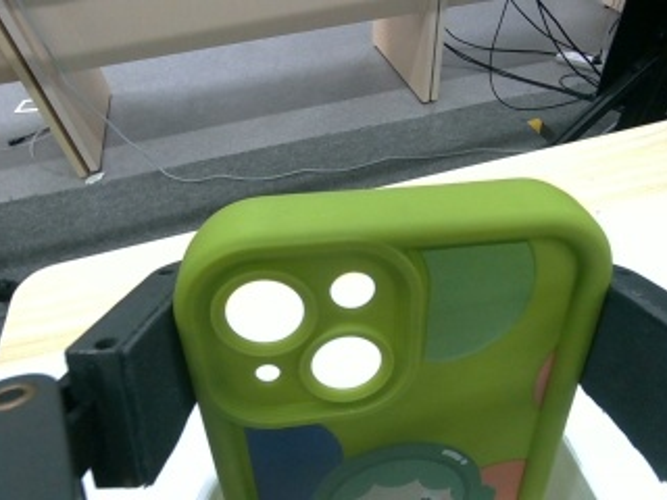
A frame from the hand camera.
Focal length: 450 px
How long would a straight line from the case near (x=390, y=344) to the spot at (x=409, y=394) be? Roughly is fine.
Just about 12 mm.
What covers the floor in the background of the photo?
Grey carpet
Answer this for the image: the spot at (x=388, y=92) closer to the camera than the spot at (x=409, y=394)?
no
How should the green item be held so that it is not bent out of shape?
Gently, by its side edges
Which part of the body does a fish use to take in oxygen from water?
A fish uses its gills to take in oxygen from water.
How far back from the lens is the case near (x=390, y=344)? Roughly is fine.
I'd estimate 72 mm.
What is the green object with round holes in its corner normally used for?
Protecting a mobile phone
